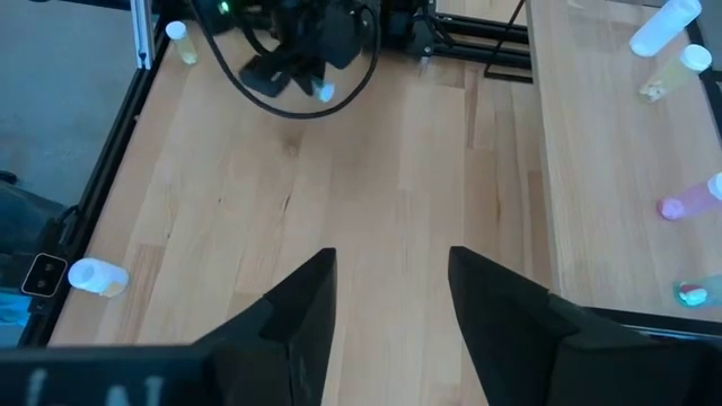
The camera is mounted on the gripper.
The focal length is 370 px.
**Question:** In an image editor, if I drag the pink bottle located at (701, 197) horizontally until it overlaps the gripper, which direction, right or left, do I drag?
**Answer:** Left.

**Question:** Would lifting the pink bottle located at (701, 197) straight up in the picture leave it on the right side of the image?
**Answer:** Yes.

